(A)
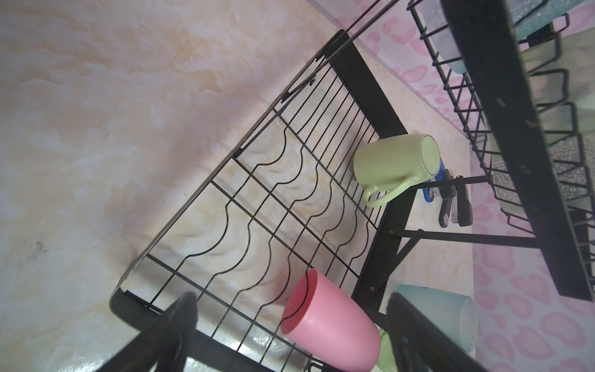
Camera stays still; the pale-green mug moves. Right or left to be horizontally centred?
left
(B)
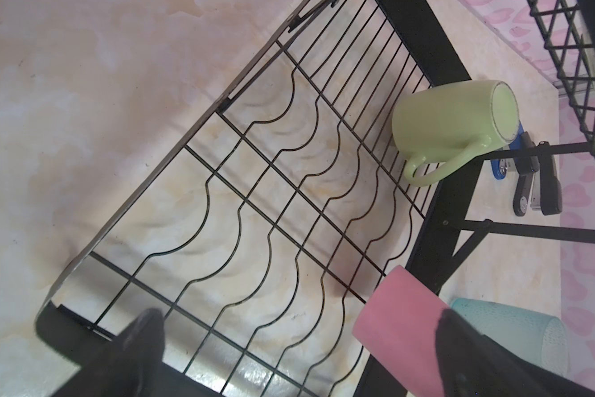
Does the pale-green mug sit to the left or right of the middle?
right
